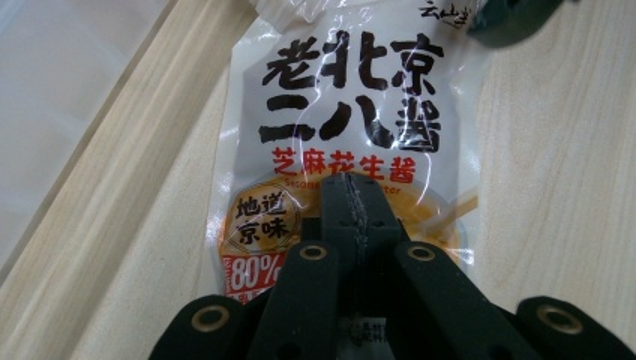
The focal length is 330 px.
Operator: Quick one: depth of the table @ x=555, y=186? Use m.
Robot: 0.119 metres
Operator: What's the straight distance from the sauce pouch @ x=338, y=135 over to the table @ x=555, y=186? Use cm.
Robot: 8.6 centimetres
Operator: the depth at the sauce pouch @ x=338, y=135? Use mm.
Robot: 99 millimetres
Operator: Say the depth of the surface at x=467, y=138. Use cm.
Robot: 12.0 centimetres
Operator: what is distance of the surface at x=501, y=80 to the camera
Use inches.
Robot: 5.0 inches
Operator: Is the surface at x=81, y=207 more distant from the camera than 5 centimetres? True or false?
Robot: true
